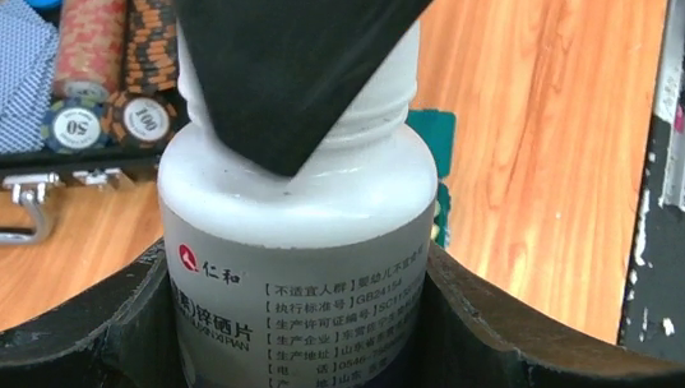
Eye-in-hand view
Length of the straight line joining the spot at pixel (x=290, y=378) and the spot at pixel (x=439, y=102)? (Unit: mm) 268
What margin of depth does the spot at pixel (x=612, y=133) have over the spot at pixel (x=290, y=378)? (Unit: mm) 233
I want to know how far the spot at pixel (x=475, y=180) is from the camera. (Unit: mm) 324
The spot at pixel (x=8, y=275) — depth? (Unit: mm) 322
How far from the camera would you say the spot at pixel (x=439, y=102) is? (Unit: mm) 339
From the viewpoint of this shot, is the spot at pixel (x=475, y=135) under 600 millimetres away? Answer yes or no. yes
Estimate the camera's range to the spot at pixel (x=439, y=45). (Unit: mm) 350
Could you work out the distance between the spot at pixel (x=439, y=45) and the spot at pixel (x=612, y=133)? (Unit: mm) 114
